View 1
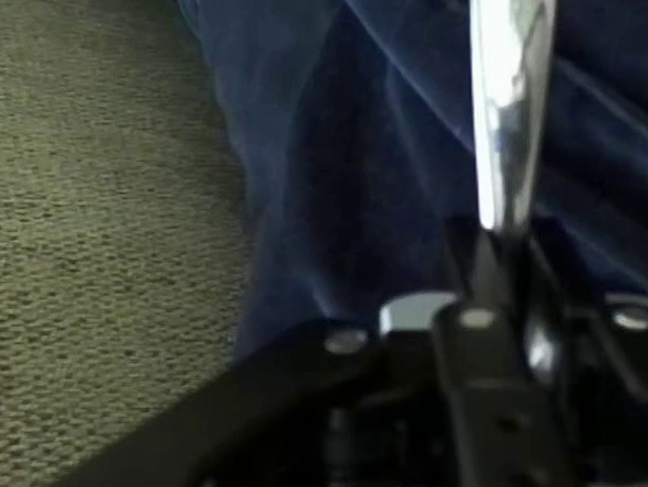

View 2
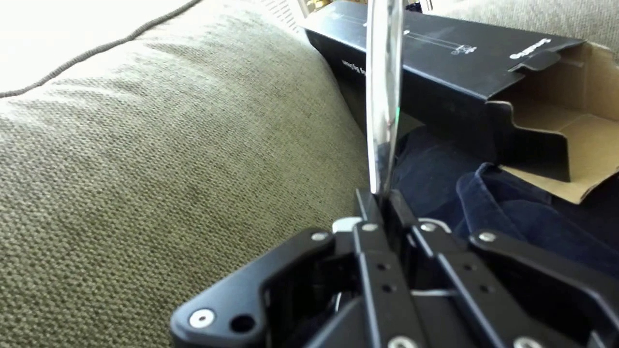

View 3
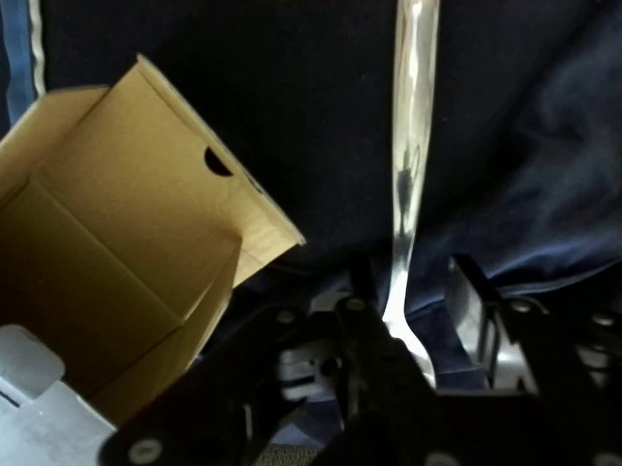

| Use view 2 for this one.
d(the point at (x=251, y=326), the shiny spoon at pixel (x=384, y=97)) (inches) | 4.2 |
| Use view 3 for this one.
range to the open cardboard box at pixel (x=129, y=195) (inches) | 7.3 |
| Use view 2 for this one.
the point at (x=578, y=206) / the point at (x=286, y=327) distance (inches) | 8.6 |
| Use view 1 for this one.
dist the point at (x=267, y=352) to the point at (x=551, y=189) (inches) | 3.9 |
